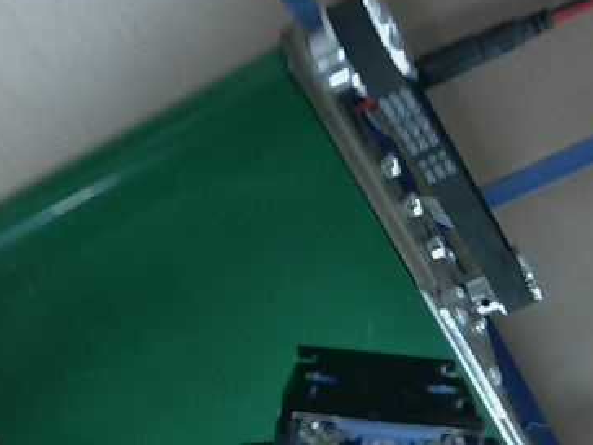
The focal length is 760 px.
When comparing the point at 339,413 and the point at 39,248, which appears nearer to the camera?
the point at 339,413

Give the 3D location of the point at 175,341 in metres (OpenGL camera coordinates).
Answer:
(-0.037, -0.036, -0.228)

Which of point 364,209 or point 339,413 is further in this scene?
point 364,209

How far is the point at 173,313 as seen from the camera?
224 mm

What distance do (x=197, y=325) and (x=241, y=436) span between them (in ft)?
0.140

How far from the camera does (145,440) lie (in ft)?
0.805

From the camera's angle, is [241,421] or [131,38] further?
[131,38]

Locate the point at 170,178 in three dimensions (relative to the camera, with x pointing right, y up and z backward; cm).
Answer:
(-3.4, 1.2, -20.6)

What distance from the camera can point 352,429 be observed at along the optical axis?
0.434ft

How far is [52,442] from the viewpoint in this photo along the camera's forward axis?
0.815ft

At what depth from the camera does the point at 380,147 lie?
8.08 inches

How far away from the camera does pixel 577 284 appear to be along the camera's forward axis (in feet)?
0.950

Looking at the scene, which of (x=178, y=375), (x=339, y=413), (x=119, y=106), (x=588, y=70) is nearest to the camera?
(x=339, y=413)

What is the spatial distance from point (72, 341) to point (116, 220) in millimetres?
45

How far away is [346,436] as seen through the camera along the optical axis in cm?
13.3

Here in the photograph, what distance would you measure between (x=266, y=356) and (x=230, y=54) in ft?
0.345

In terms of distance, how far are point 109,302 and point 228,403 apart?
0.049 meters

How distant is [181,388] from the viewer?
0.236m

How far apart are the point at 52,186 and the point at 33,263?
2.4 centimetres

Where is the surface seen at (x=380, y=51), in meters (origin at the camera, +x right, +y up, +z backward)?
(0.021, 0.043, -0.190)

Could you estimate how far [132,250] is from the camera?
21.6 centimetres

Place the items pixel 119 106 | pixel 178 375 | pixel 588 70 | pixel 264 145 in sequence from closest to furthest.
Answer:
pixel 264 145, pixel 178 375, pixel 588 70, pixel 119 106

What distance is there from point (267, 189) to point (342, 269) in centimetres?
3.2
